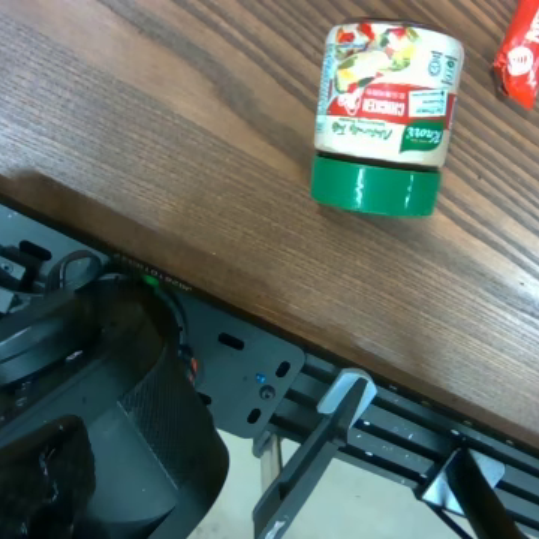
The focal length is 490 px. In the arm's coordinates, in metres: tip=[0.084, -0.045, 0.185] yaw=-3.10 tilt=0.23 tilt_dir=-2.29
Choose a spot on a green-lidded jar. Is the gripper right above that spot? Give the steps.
Green-lidded jar: at (394, 59)
Going straight down, the gripper lands at: (270, 230)
Error right in the image ≈ 0.052 m
Error up in the image ≈ 0.088 m
Image right, in the arm's axes = (cos(yaw), sin(yaw)) = (cos(-3.10), sin(-3.10)) = (-0.999, -0.042)
Image up, in the arm's axes = (-sin(yaw), cos(yaw)) = (0.042, -0.999)
Move = error right × image right + error up × image up = 0.052 × (-0.999, -0.042) + 0.088 × (0.042, -0.999) = (-0.048, -0.090) m
Target = tip + move = (0.084, -0.045) + (-0.048, -0.090) = (0.036, -0.135) m
Length of the move = √((-0.048)² + (-0.090)²) = 0.102 m
Lined up (within 0.02 m)? 0.102 ≥ 0.02, so no
